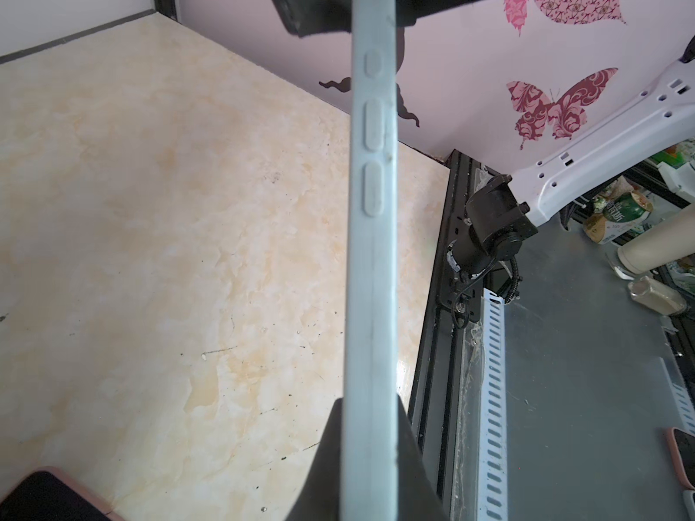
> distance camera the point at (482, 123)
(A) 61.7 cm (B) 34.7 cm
A
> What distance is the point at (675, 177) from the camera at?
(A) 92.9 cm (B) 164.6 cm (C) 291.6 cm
A
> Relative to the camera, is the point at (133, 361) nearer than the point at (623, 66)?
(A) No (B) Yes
B
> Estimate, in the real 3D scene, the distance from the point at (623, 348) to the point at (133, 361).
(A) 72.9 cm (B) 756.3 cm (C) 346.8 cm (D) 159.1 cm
A
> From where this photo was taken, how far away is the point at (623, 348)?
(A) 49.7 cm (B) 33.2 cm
A
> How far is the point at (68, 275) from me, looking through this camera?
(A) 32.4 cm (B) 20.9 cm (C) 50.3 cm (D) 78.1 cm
A
